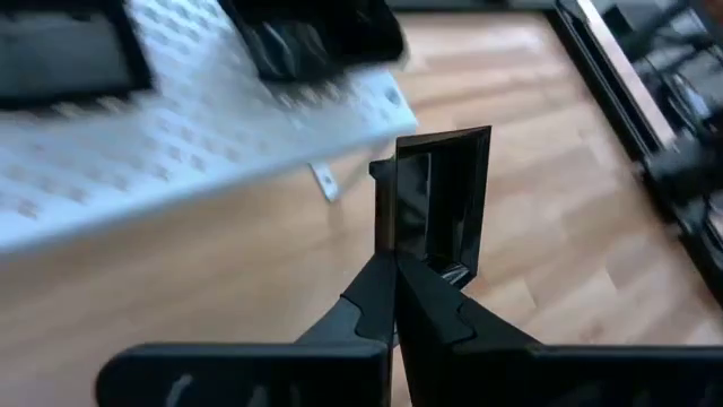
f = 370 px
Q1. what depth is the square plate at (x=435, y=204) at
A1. The square plate at (x=435, y=204) sits about 14.2 cm away.

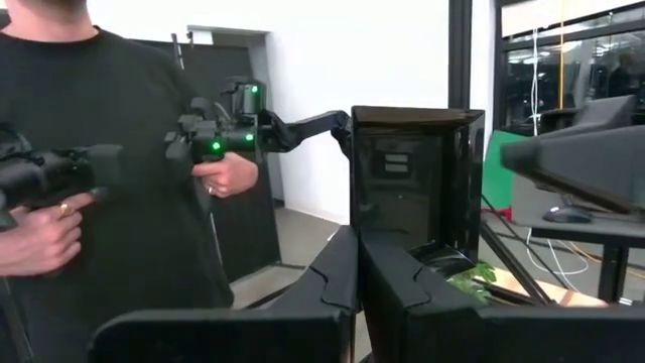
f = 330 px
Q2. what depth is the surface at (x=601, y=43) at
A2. The surface at (x=601, y=43) sits about 296.8 cm away.

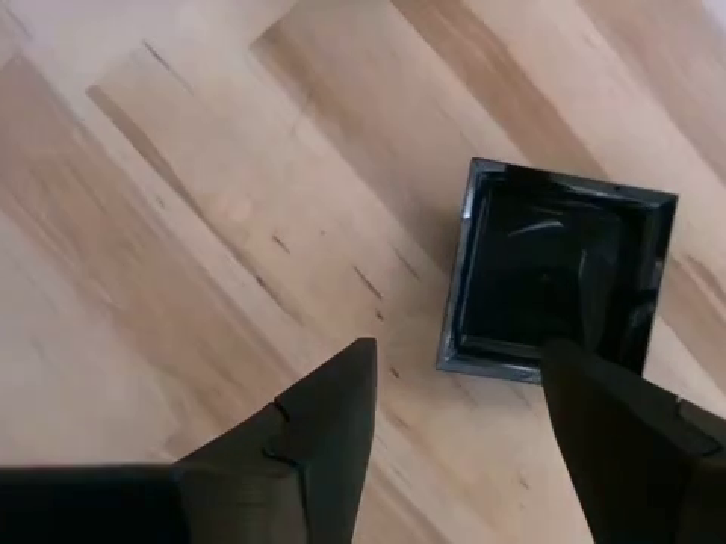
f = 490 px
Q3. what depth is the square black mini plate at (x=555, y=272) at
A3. The square black mini plate at (x=555, y=272) sits about 14.8 cm away.

